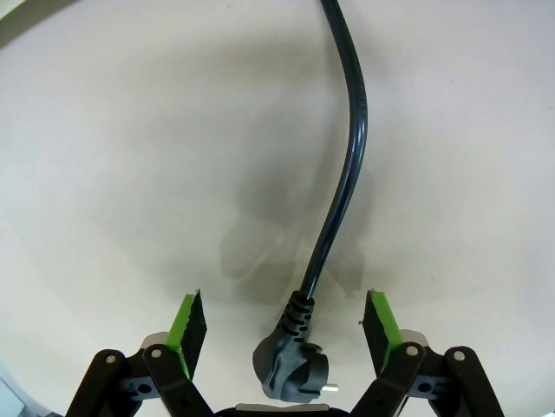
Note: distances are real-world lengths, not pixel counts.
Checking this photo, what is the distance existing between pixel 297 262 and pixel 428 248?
0.066m

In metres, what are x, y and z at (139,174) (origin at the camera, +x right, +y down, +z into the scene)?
(-0.067, -0.020, 0.142)

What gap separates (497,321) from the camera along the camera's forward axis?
159 mm

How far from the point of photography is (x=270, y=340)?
15.1 cm

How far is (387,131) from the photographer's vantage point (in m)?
0.124

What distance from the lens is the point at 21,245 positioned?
0.565 feet

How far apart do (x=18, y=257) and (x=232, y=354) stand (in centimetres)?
17.6

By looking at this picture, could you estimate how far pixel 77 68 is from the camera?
122mm

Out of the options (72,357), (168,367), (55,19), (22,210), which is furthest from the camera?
(72,357)

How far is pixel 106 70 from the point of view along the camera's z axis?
0.401 feet

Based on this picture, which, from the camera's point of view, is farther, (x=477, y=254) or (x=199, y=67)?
(x=477, y=254)

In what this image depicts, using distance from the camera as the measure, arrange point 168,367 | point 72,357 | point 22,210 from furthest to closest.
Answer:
1. point 72,357
2. point 22,210
3. point 168,367

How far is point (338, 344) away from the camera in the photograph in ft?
0.568

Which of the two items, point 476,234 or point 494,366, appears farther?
point 494,366

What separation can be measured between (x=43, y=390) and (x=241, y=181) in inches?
15.06

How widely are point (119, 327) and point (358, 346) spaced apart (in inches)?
6.21

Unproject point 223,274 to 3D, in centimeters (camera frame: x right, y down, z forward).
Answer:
(-2.8, 3.0, 16.0)

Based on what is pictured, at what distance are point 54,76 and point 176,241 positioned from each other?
11.3 cm

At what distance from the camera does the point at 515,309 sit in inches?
6.07

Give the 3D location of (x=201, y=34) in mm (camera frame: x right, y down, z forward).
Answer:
(-32, -75, 114)

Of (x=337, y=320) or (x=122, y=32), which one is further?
(x=337, y=320)

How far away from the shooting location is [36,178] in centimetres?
14.9

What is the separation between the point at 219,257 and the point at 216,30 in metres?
0.106
